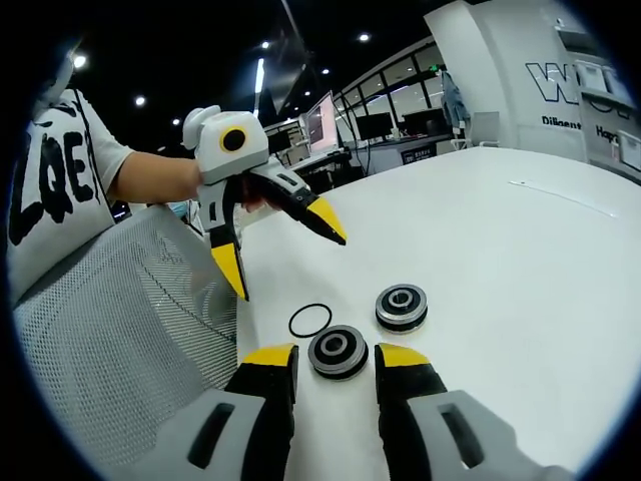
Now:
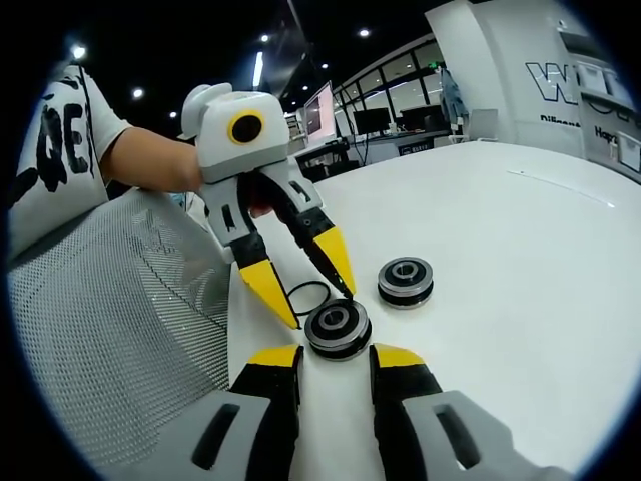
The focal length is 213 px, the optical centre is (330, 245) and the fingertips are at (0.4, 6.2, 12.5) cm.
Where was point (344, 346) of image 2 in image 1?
[344, 370]
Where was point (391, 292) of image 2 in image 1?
[387, 320]
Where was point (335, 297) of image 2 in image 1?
[335, 322]
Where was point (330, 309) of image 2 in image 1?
[330, 335]
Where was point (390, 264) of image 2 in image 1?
[386, 292]
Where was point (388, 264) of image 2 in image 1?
[384, 292]
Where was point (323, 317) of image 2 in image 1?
[324, 343]
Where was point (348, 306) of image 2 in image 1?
[346, 332]
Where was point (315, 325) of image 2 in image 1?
[318, 350]
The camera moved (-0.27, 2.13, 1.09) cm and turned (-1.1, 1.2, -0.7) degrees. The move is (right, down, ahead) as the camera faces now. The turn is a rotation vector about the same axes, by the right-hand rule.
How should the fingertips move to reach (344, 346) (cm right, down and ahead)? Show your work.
Match in image 1: (344, 370)
Lens distortion: too large to triangulate
Estimated depth ≈ 11.8 cm
Right of the camera ≈ 0.9 cm
Down from the camera ≈ 6.1 cm
From the fingertips = (right, down, depth) − fingertips = (0.9, 6.1, 11.8) − (0.4, 6.2, 12.5) = (0.5, -0.1, -0.7) cm
Between the fingers? yes
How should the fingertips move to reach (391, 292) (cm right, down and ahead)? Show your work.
Match in image 1: (387, 320)
Lens distortion: too large to triangulate
Estimated depth ≈ 14.5 cm
Right of the camera ≈ 4.4 cm
Down from the camera ≈ 3.3 cm
From the fingertips = (right, down, depth) − fingertips = (4.4, 3.3, 14.5) − (0.4, 6.2, 12.5) = (4.0, -2.9, 2.0) cm
Between the fingers? no
